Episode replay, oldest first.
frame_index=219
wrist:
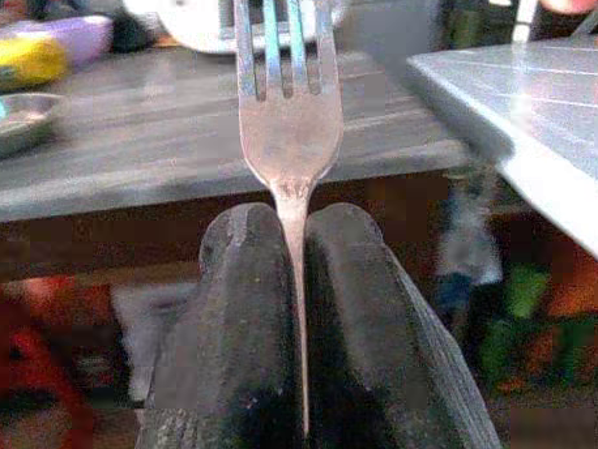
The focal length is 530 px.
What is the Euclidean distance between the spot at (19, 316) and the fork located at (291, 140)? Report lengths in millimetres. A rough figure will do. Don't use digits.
eight hundred ninety-five millimetres
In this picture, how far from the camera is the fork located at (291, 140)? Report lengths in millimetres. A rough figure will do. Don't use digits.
one hundred fifteen millimetres
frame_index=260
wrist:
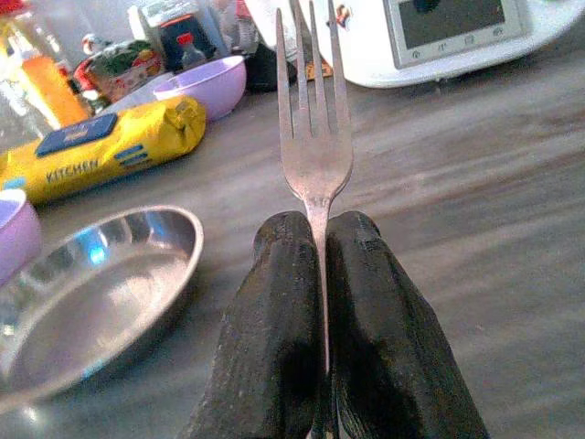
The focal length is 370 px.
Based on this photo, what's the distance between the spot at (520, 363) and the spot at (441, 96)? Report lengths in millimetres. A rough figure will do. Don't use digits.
two hundred eighty-six millimetres
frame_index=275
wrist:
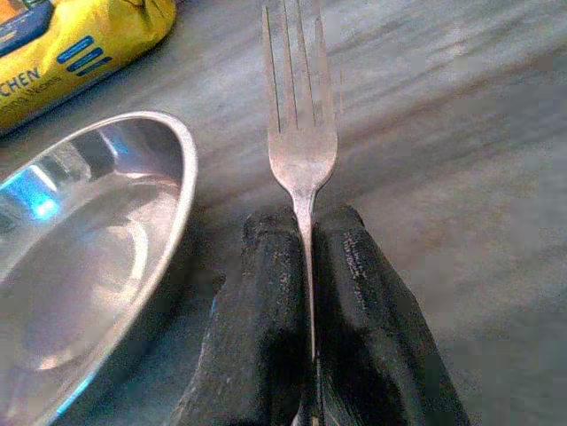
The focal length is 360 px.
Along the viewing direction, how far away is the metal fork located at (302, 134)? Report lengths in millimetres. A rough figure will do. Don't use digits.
one hundred thirty-one millimetres
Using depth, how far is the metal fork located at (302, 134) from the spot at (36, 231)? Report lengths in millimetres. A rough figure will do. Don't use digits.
one hundred forty-four millimetres
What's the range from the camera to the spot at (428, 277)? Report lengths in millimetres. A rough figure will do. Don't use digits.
ninety-two millimetres
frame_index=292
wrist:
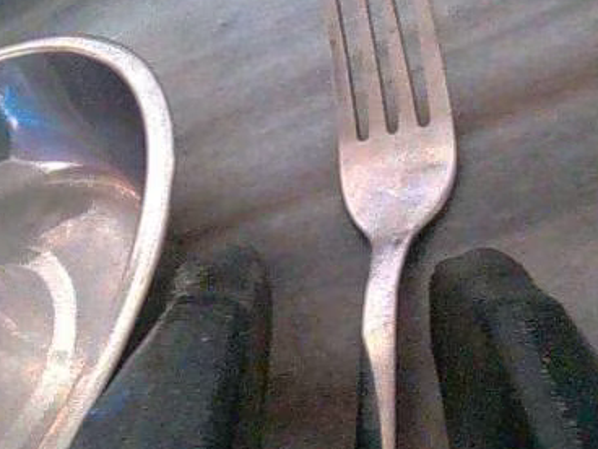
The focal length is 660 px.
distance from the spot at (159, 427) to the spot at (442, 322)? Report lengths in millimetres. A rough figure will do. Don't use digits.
fifty-four millimetres
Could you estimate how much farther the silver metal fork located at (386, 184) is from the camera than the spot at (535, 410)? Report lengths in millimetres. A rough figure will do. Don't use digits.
fifty-four millimetres
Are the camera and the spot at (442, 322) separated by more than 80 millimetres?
yes
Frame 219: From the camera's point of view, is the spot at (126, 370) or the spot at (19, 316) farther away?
the spot at (126, 370)
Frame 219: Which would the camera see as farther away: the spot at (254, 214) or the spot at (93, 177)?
the spot at (93, 177)
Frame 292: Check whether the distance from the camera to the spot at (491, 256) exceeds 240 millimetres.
no
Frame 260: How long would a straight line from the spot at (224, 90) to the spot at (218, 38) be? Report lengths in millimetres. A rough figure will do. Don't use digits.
one hundred sixty-seven millimetres
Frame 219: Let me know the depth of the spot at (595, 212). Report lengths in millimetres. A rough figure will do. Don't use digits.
three hundred forty-nine millimetres
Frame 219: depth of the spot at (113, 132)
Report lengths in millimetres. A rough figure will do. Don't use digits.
five hundred twenty millimetres
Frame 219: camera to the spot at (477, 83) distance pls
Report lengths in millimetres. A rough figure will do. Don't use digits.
five hundred sixty-eight millimetres
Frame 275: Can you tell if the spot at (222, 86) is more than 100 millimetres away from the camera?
yes
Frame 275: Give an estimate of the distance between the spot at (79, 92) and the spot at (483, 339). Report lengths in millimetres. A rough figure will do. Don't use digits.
three hundred forty-eight millimetres
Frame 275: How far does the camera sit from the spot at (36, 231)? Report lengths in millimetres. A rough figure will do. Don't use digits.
one hundred seventy-eight millimetres
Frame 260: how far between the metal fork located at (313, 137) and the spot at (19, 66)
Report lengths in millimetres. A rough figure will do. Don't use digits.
five hundred sixty-four millimetres
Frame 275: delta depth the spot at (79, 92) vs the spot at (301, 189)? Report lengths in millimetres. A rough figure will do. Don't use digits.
one hundred ninety-two millimetres
